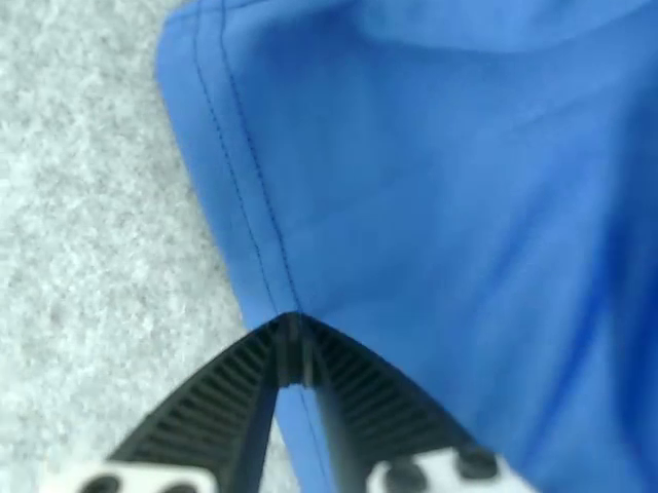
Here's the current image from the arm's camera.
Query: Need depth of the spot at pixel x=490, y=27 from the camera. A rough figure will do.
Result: about 12 centimetres
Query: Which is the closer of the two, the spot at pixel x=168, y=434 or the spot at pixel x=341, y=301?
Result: the spot at pixel x=168, y=434
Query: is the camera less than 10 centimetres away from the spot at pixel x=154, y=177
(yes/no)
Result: no
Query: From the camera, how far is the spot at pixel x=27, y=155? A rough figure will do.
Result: about 14 centimetres
